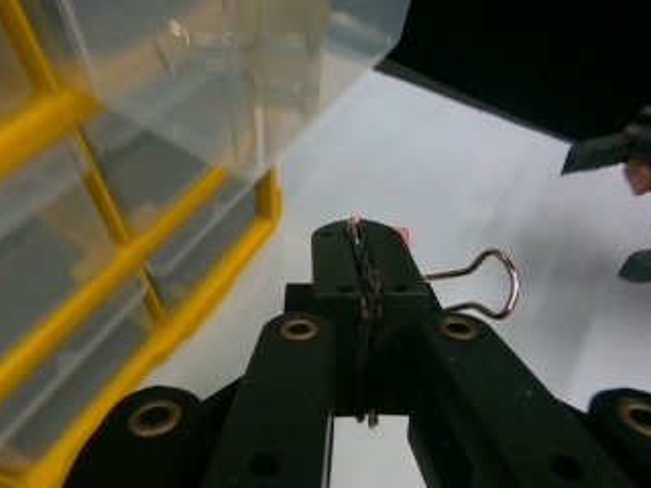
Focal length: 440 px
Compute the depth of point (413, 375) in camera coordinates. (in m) Roughly 0.083 m.
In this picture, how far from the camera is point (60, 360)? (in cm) Its depth is about 21.8 cm.
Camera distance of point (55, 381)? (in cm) That's 21.8 cm.
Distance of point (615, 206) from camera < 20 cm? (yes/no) No.
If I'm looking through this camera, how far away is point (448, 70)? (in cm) Somewhere near 139.1 cm.
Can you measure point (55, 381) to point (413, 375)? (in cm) About 20.9 cm, straight-line.
